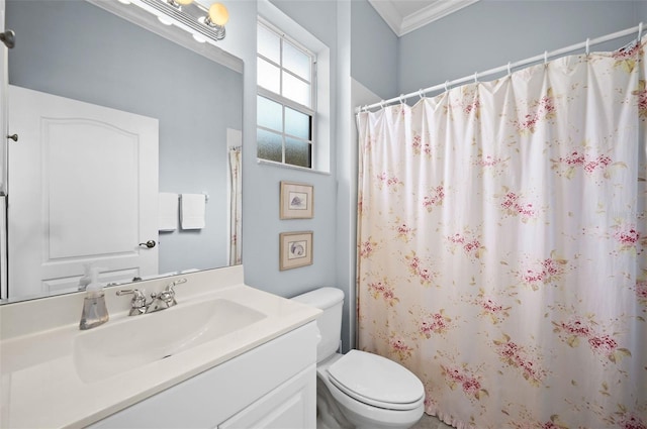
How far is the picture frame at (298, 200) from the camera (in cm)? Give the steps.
Edges: (296, 182), (296, 219)
True size ≈ 21.9 cm
Size in pixels = 219 − 182 = 37 px
Focal length ≈ 270 px
Depth = focal length × true size / size in pixels = 270 × 21.9 / 37 = 159.8 cm
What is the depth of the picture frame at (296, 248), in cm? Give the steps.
Edges: (295, 231), (295, 268)
True size ≈ 22.1 cm
Size in pixels = 268 − 231 = 37 px
Depth = focal length × true size / size in pixels = 270 × 22.1 / 37 = 161.3 cm
